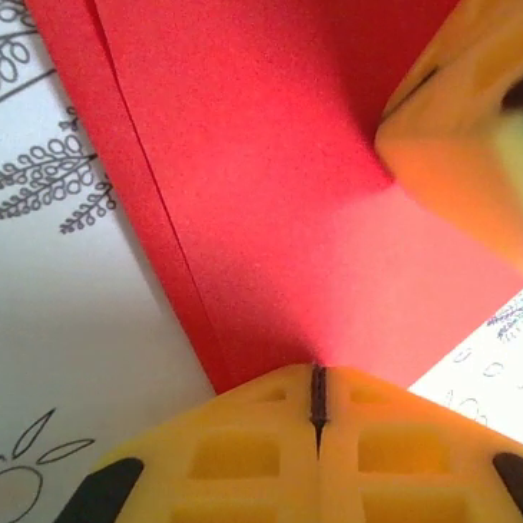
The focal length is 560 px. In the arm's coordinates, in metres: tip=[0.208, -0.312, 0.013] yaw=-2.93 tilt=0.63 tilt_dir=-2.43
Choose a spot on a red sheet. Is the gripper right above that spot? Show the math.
Red sheet: pixel (293, 257)
Going straight down, the gripper lands at: (311, 390)
Error right in the picture ≈ -0.004 m
Error up in the picture ≈ 0.024 m
Picture right, in the arm's axes = (cos(yaw), sin(yaw)) = (cos(-2.93), sin(-2.93)) = (-0.978, -0.210)
Picture up, in the arm's axes = (-sin(yaw), cos(yaw)) = (0.210, -0.978)
Move = error right × picture right + error up × picture up = -0.004 × (-0.978, -0.210) + 0.024 × (0.210, -0.978) = (0.009, -0.023) m
Target = tip + move = (0.208, -0.312) + (0.009, -0.023) = (0.217, -0.335) m
Length of the move = √(0.009² + (-0.023)²) = 0.025 m
Lined up (within 0.02 m)? 0.025 ≥ 0.02, so no
